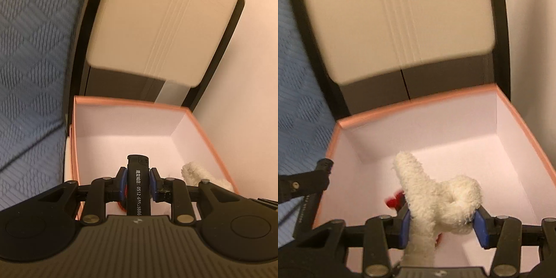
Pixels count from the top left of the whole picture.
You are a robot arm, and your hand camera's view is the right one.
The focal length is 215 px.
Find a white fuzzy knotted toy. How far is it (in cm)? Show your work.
Position in the image: (438, 200)
Opposite edges: (409, 209), (481, 204)
Span in pixels = sqrt((481 - 409)^2 + (209 - 204)^2) = 72 px
True span: about 4.5 cm
Depth = focal length * true span / span in pixels = 215 * 4.5 / 72 = 13.4 cm
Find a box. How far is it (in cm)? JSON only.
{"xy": [550, 174], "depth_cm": 24.3}
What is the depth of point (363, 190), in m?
0.399
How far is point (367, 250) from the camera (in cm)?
6.6
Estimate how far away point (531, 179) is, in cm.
31.6
